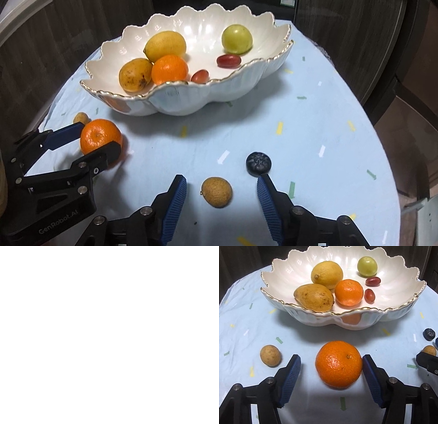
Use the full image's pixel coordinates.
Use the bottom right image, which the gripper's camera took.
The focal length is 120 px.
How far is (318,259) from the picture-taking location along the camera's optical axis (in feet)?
0.85

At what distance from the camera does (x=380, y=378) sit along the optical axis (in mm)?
80

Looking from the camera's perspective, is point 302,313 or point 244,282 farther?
point 244,282

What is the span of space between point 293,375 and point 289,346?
0.06m

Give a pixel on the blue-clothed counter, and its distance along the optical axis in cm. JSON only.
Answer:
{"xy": [239, 327], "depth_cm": 17.7}

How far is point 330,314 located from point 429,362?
12.2 cm

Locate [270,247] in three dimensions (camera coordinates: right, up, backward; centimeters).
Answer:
(-30.8, 44.9, -45.9)

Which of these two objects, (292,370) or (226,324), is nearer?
(292,370)

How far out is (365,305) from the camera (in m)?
0.19

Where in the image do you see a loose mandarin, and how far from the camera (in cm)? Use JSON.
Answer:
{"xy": [339, 366], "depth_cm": 9.9}

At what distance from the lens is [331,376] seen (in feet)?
0.32

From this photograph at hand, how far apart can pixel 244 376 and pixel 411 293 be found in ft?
0.87

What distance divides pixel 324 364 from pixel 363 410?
6.6cm

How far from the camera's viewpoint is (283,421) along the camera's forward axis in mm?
98

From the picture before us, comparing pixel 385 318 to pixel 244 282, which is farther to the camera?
pixel 244 282

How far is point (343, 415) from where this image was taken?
10.2 cm

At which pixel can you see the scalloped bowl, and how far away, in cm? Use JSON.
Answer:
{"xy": [396, 311], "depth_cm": 11.1}

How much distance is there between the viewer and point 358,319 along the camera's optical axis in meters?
0.10

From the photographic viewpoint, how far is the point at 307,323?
0.429 ft

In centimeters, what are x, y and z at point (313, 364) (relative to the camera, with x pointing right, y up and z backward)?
(-1.7, -3.5, -14.0)
